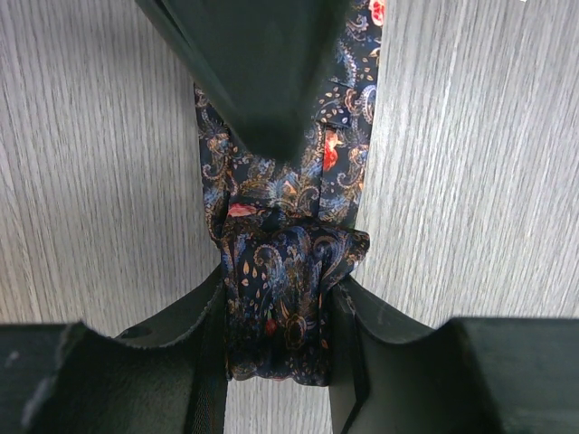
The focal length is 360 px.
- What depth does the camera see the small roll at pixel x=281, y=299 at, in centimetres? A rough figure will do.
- Depth: 11 centimetres.
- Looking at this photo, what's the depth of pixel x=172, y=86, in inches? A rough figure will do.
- The camera is 5 inches from pixel x=172, y=86.
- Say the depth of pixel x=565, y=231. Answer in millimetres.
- 157 millimetres or so.
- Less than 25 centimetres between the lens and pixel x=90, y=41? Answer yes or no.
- Yes
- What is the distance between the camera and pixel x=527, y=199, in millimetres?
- 151 millimetres from the camera.
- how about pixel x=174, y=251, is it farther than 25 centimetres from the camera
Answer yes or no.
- No
